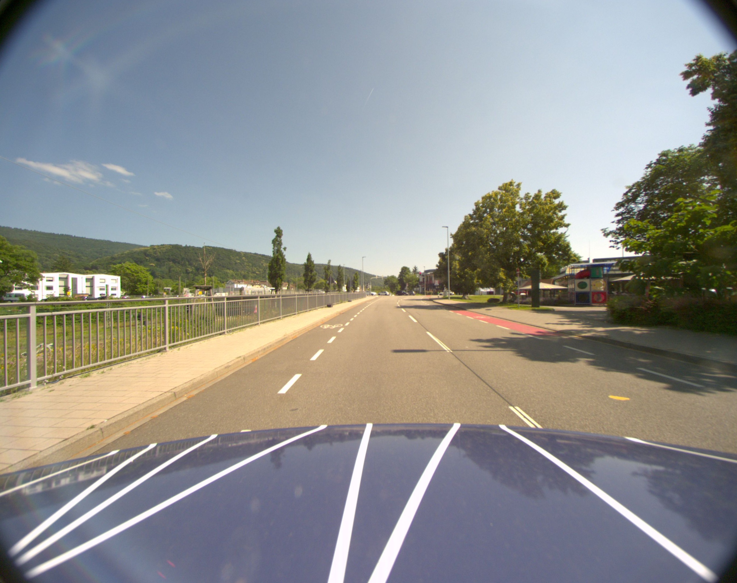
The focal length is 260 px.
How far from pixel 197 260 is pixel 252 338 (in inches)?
177

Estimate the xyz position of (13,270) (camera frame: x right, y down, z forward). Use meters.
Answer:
(-78.34, -5.14, 56.92)

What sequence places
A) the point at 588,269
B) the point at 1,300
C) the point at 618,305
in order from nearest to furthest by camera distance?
1. the point at 618,305
2. the point at 588,269
3. the point at 1,300

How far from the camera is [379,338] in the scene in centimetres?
909

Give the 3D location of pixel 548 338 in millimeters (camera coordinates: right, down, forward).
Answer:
(6054, 1501, 8760)

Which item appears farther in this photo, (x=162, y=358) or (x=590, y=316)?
(x=590, y=316)

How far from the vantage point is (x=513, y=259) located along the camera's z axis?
21.9 meters

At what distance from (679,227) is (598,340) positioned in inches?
226

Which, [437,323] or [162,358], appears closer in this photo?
[162,358]

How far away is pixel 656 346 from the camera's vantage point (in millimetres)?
6824

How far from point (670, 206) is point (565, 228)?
8293 millimetres

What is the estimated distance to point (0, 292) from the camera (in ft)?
176

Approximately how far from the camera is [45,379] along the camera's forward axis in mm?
4449

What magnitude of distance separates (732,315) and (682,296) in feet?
10.8

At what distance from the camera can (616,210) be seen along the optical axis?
17.2 meters

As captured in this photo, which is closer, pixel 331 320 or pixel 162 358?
pixel 162 358

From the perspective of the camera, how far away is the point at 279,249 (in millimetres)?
17494

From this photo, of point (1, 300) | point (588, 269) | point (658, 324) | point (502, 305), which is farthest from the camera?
point (1, 300)

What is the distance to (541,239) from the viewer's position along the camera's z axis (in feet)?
69.0

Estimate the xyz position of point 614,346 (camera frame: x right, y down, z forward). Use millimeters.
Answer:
(6711, 1416, 7092)

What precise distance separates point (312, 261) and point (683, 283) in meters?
23.6

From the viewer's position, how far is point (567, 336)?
9045mm

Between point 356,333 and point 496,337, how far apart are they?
5.09 m
